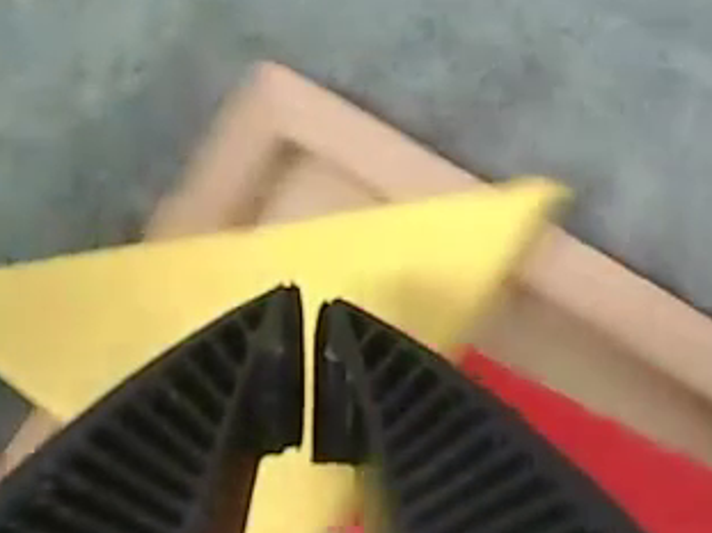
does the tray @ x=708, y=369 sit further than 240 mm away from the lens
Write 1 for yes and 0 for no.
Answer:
0
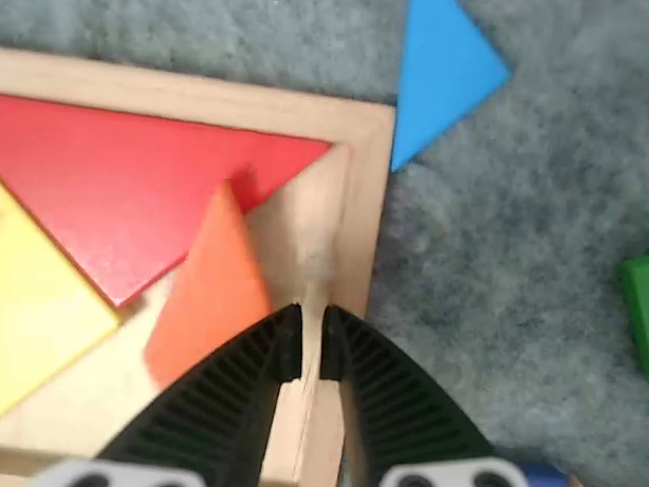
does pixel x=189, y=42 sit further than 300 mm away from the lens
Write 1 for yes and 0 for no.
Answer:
0
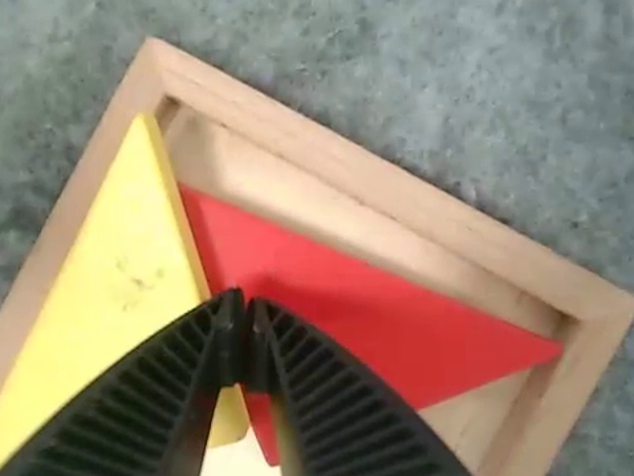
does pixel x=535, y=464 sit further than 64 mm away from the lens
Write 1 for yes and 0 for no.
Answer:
1
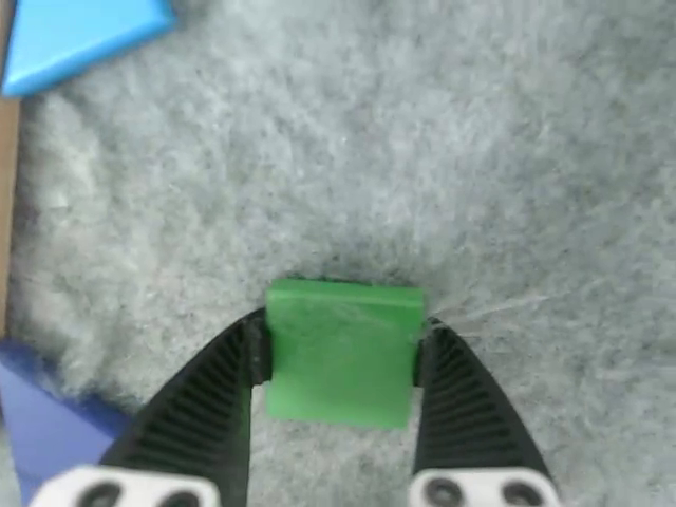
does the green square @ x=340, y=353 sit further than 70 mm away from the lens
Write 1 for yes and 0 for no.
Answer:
1
